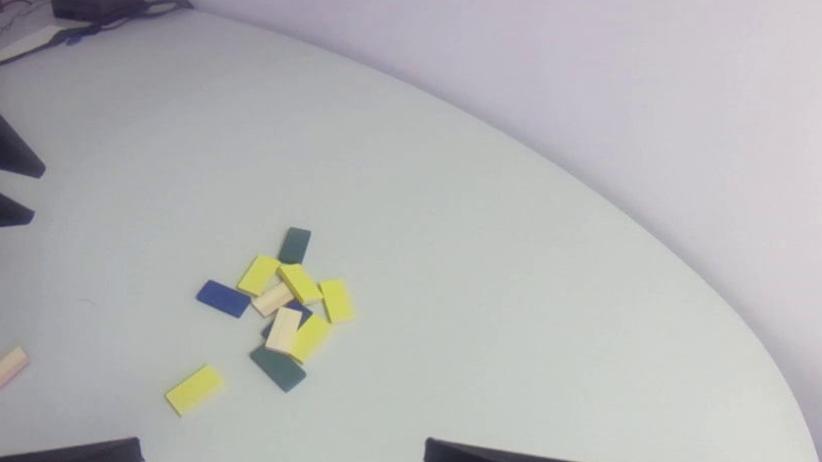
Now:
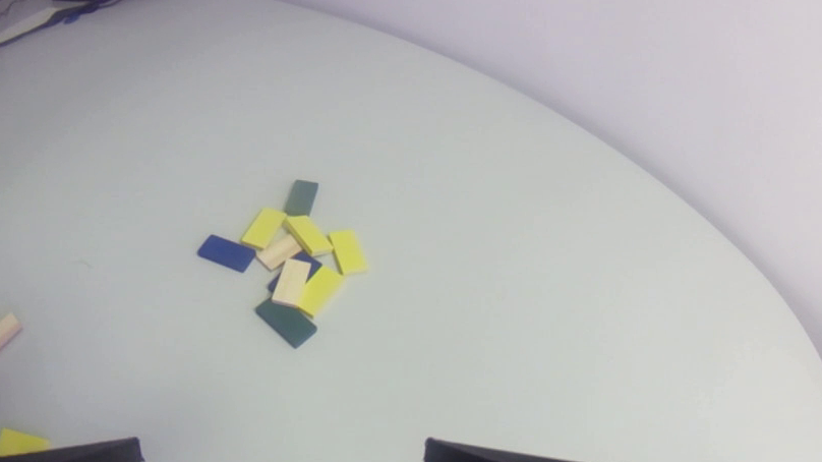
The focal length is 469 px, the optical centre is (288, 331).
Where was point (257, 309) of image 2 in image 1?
[252, 355]
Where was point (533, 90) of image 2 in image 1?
[521, 133]
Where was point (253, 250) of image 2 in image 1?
[249, 297]
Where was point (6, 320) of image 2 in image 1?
[14, 353]
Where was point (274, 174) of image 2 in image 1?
[269, 220]
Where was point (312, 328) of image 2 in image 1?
[302, 373]
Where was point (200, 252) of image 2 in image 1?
[199, 297]
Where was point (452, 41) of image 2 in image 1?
[445, 82]
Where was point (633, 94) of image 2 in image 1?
[618, 140]
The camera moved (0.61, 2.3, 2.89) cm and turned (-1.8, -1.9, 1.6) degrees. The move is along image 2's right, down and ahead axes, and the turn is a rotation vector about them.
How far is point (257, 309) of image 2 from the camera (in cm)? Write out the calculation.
In image 1: (252, 355)
Lens distortion: small
Without the rotation = (252, 355) rotated by (1.8, 1.9, -1.6) degrees = (268, 341)
Parallax in y = 341 - 309 = 32 px
Pixels from centre = 341 - 331 = 10 px
Depth = (focal length × move down - pixels from centre × move ahead) / parallax = (469 × 2.3 - 10 × 2.89) / 32 = (1078.7 - 28.9) / 32 = 1049.8 / 32 = 32.8 cm
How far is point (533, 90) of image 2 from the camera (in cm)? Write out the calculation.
In image 1: (521, 133)
Lens distortion: too large to triangulate
Depth by eye ≈ 51.5 cm
